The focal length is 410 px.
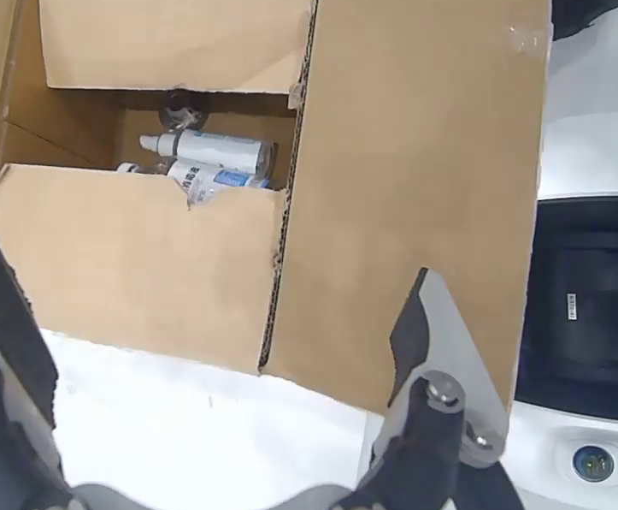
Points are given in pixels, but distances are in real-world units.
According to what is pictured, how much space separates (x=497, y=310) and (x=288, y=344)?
10.5 cm

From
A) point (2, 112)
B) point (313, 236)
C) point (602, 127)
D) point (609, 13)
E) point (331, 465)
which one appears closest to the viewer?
point (313, 236)

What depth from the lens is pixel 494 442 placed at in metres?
0.093

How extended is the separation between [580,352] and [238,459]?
58.9 centimetres

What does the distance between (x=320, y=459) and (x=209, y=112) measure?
0.365m

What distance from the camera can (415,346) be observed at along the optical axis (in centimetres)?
11.3

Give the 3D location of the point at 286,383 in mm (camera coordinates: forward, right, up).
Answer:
(402, -21, -125)

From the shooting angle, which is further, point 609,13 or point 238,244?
point 609,13

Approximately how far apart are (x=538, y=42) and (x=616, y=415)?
62.2cm

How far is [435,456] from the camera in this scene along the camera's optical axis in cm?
8.0

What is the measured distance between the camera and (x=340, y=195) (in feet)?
0.749

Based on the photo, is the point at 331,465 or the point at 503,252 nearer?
the point at 503,252

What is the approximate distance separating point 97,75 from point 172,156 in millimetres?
102

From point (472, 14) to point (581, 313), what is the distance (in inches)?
26.08

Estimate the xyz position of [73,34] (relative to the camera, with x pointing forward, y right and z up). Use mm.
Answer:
(295, -189, 182)

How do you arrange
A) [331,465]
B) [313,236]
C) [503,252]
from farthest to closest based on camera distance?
[331,465], [313,236], [503,252]

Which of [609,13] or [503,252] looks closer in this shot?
[503,252]

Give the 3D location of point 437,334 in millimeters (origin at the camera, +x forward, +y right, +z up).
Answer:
(108, 31, -19)

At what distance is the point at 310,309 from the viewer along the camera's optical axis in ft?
0.755

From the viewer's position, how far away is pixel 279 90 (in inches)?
11.69

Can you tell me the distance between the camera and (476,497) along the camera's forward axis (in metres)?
0.088

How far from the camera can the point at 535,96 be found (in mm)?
187

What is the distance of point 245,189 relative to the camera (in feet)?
0.850
